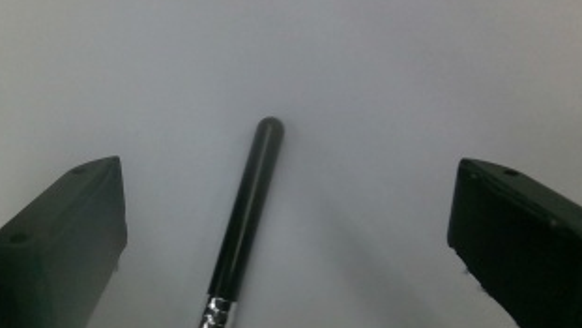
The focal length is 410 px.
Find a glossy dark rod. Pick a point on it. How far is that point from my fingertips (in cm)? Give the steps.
Where the fingertips would meet: at (282, 174), depth ≈ 11.2 cm
Glossy dark rod: at (251, 193), depth ≈ 16.1 cm
Ahead = object depth − fingertip depth = 16.1 − 11.2 = 4.9 cm
Right of the fingertips ≈ -0.8 cm
Down from the fingertips ≈ 1.1 cm
Distance = √(ahead² + right² + down²) = √(4.9² + (-0.8)² + 1.1²) = 5.1 cm
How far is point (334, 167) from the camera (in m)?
0.169
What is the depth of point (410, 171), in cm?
16.5
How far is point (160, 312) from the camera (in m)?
0.161
